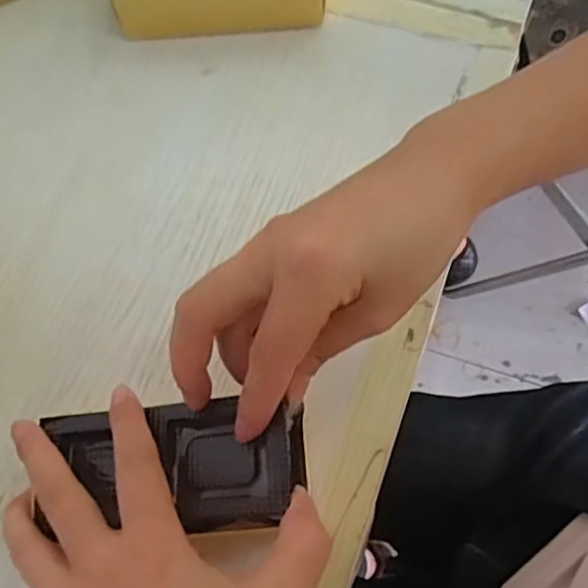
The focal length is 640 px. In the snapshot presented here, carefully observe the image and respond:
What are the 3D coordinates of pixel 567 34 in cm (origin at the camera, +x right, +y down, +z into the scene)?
(27.2, -25.1, 68.4)

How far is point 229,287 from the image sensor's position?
229 mm

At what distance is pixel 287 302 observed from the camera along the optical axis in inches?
8.69

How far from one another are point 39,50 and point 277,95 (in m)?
0.143

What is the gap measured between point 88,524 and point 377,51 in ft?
0.995

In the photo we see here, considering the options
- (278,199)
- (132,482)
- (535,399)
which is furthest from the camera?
(535,399)

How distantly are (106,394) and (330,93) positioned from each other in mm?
210

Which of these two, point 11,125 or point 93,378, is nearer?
point 93,378

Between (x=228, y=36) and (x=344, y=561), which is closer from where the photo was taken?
(x=344, y=561)

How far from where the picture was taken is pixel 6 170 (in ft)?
1.204

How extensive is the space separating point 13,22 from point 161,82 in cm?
10.2

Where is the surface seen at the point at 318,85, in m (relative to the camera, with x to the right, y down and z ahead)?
(0.014, -0.115, 0.388)

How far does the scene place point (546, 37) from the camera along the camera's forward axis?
2.264 ft

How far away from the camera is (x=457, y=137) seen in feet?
0.846

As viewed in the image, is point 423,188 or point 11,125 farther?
point 11,125

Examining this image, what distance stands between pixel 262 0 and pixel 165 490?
27.4 cm

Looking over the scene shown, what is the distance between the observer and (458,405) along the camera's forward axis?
1.756 feet

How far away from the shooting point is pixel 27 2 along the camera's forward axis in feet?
1.375

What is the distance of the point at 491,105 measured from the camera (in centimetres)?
27.0

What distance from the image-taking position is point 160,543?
0.710 feet

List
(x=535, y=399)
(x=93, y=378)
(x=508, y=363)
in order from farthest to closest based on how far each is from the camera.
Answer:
1. (x=508, y=363)
2. (x=535, y=399)
3. (x=93, y=378)

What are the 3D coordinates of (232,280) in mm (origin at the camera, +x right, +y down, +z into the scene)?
(-22, -3, 229)

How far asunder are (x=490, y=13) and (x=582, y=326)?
81.5 cm
